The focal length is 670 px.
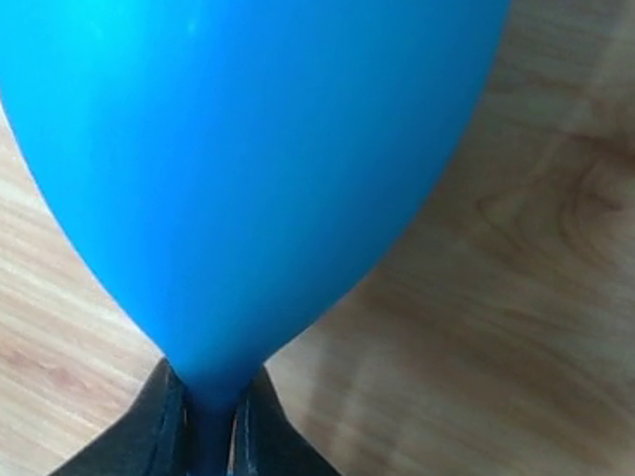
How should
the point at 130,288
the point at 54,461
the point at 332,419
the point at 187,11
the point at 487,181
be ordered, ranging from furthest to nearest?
1. the point at 54,461
2. the point at 332,419
3. the point at 487,181
4. the point at 130,288
5. the point at 187,11

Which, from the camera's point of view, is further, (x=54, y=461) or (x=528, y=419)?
(x=54, y=461)

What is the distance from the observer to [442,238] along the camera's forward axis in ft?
0.494

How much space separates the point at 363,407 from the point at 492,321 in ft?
0.127

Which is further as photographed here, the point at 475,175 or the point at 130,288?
the point at 475,175

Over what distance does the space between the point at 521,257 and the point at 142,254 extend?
0.282 feet

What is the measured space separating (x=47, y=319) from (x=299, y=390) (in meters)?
0.077

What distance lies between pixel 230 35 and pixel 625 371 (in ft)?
0.376

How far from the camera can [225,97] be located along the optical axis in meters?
0.080

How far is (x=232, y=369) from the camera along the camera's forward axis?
0.108 metres

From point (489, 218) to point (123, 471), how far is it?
95 mm

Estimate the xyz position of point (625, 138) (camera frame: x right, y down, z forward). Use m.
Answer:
(0.058, -0.019, 0.136)

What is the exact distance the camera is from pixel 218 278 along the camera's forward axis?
9.4 centimetres

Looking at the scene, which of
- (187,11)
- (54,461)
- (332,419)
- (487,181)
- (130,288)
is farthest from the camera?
(54,461)

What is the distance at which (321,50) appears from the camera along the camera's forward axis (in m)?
0.080

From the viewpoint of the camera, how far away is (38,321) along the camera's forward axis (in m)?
0.188

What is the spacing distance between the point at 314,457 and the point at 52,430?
0.139 metres

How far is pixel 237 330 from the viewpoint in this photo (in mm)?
101

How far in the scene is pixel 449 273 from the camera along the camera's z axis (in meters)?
0.152

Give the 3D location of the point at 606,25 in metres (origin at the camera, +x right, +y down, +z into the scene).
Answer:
(0.053, -0.039, 0.133)

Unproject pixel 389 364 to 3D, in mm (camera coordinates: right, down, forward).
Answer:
(17, 30, 161)

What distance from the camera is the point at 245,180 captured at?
8.6 cm

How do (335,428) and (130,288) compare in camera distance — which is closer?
(130,288)
